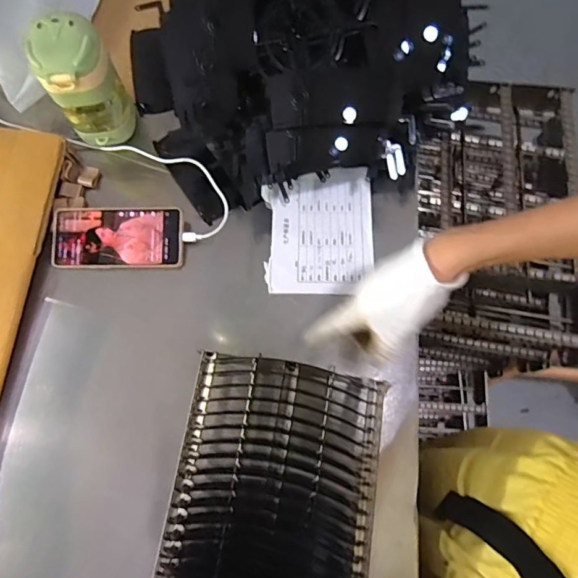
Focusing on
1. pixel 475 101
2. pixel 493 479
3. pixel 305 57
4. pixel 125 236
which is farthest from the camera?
pixel 475 101

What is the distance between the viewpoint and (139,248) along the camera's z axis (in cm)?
56.4

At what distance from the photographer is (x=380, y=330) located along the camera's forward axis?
42.2 centimetres

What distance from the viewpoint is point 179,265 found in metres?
0.570

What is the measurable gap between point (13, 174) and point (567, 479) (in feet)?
2.292

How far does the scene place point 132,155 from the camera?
0.616m

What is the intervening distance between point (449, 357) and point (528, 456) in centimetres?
50.8

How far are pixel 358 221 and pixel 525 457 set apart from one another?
0.314 meters

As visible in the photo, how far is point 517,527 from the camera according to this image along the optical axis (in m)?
0.375

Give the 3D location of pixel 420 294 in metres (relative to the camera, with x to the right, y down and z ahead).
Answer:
(0.110, 0.005, 0.381)

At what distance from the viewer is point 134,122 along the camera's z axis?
630mm

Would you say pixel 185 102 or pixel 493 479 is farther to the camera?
pixel 185 102

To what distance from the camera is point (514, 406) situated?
1.317 metres

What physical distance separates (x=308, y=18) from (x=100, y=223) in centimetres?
34.5

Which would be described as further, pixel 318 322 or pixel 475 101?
pixel 475 101

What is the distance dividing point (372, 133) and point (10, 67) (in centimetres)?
50.3

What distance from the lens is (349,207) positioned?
584 mm

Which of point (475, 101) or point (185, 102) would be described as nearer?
point (185, 102)

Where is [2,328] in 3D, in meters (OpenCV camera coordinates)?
(-0.349, 0.048, 0.554)

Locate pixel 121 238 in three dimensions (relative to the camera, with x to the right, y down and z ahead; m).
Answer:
(-0.209, -0.064, 0.566)

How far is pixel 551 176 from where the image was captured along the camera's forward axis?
690 millimetres

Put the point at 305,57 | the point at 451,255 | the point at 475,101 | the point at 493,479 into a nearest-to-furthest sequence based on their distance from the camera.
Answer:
1. the point at 451,255
2. the point at 493,479
3. the point at 305,57
4. the point at 475,101

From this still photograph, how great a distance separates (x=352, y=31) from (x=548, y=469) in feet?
1.552
